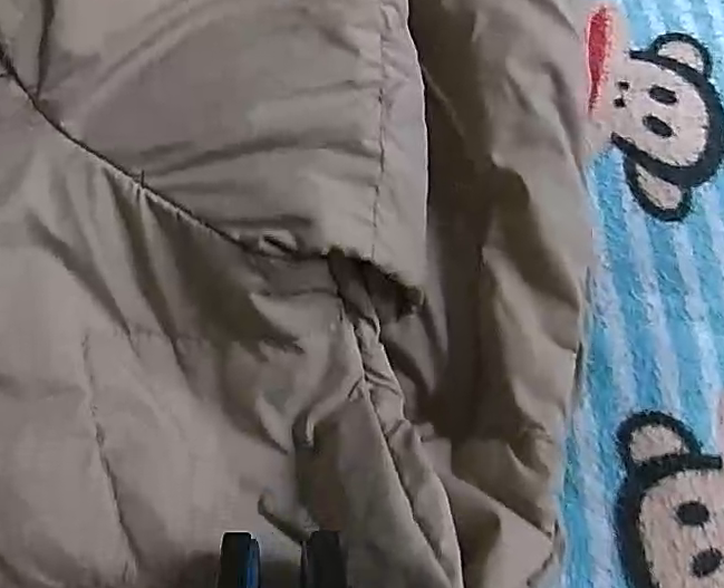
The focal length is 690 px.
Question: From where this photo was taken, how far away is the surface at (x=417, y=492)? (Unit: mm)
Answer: 140 mm

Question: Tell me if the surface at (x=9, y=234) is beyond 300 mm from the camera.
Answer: no

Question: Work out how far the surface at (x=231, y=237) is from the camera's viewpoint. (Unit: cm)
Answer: 14.8 cm

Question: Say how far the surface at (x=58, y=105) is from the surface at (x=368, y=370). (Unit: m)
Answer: 0.097 m

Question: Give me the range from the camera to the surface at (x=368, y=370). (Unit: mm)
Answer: 150 mm

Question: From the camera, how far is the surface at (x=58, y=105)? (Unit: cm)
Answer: 15.2 cm

